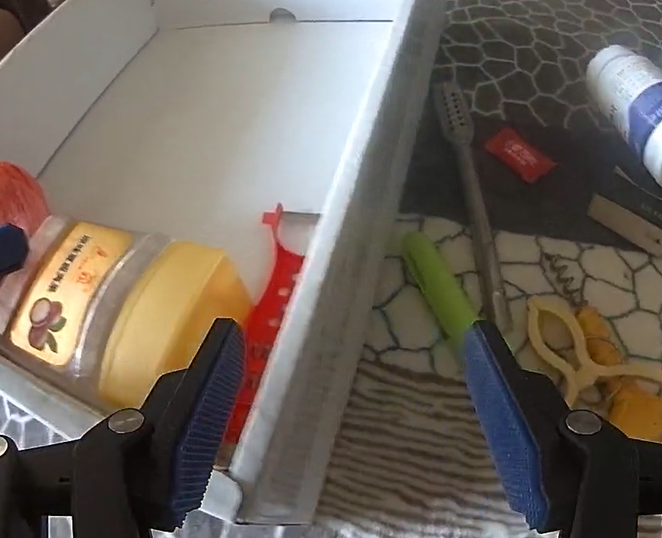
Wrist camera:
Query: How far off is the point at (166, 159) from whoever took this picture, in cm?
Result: Maybe 34.6 centimetres.
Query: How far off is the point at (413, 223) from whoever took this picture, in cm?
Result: Maybe 28.2 centimetres.
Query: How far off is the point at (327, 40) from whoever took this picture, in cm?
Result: Maybe 39.3 centimetres.
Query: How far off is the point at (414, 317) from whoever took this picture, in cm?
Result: Maybe 25.1 centimetres.
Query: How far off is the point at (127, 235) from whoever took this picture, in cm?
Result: Maybe 23.6 centimetres.
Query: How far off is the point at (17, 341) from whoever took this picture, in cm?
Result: Maybe 20.8 centimetres.
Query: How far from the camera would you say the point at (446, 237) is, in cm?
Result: 27.2 centimetres or so.
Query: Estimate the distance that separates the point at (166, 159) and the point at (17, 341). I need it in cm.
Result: roughly 18.8 centimetres
